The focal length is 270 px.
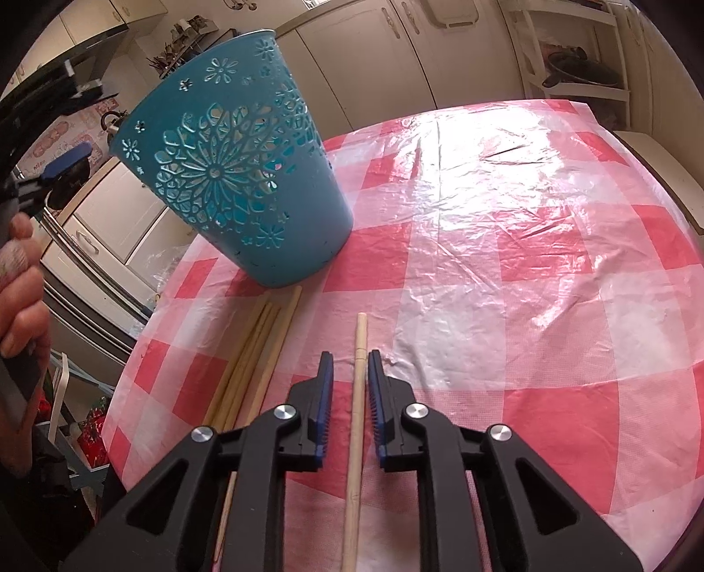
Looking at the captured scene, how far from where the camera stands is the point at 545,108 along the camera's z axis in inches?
7.62

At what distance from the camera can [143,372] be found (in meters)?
0.220

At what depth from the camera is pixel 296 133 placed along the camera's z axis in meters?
0.135

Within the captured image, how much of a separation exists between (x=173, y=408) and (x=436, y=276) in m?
0.221

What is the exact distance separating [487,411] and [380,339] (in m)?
0.066

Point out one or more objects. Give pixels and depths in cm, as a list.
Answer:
- single wooden chopstick (359, 396): 12.3 cm
- basket (238, 176): 12.6 cm

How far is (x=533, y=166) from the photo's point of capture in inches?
6.24

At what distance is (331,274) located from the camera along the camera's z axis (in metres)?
0.185

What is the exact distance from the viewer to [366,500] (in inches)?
3.56

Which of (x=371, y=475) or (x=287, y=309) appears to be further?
(x=287, y=309)

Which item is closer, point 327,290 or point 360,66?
point 327,290

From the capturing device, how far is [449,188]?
18.6 cm

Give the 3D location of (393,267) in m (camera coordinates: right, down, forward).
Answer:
(0.025, -0.017, 0.164)

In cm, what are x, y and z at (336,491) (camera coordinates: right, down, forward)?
(-0.7, 8.8, 9.8)

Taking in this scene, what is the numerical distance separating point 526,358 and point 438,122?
11.09 inches

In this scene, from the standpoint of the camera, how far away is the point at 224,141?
109mm

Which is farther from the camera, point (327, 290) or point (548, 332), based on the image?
point (327, 290)

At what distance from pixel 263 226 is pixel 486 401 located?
0.151 meters
